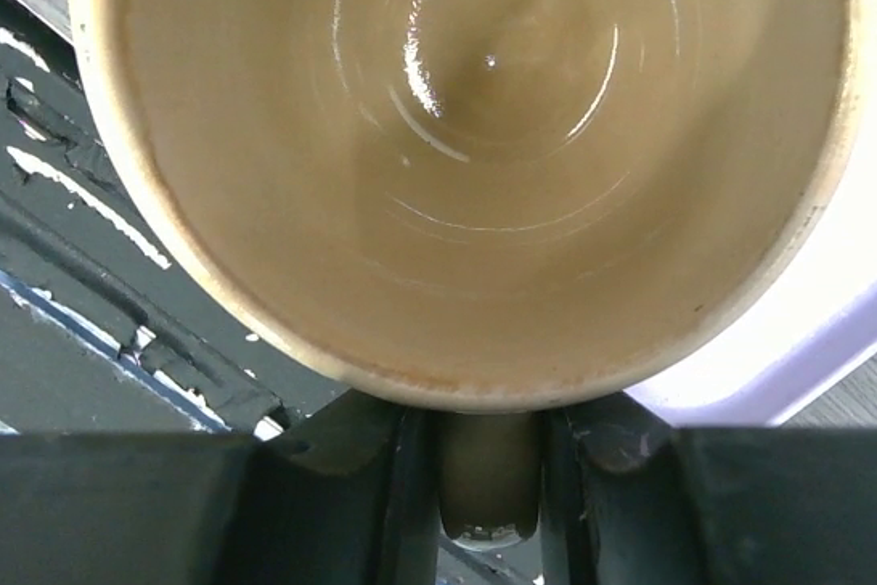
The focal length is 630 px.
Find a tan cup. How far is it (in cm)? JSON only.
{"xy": [484, 132], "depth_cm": 13.9}
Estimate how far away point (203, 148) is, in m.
0.087
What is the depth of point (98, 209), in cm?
17.0
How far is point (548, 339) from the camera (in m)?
0.091
